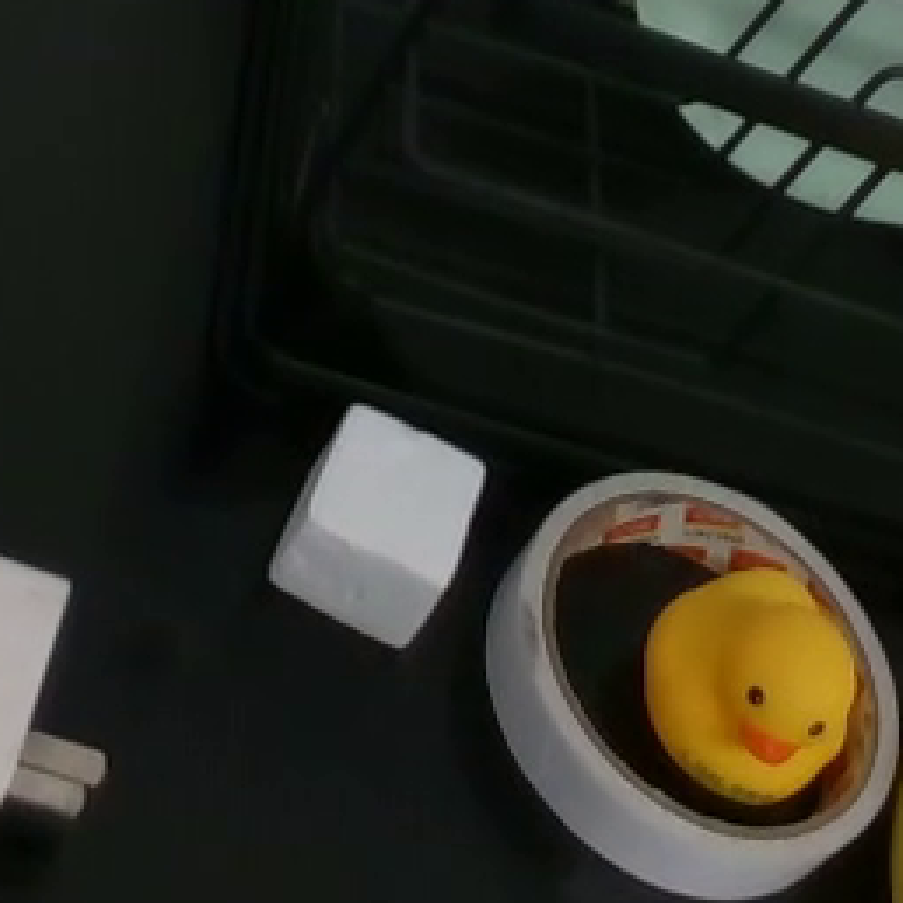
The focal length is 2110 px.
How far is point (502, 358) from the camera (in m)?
0.490
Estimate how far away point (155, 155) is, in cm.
52.0
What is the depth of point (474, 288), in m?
0.488
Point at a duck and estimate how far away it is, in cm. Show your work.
Position in the image: (754, 663)
Opposite edges: (670, 603), (828, 762)
Size in the image = sqrt((828 - 670)^2 + (762 - 603)^2) = 224 px
Real size: about 4.7 cm
Distance = focal length * real size / size in the image = 2110 * 4.7 / 224 = 44.3 cm
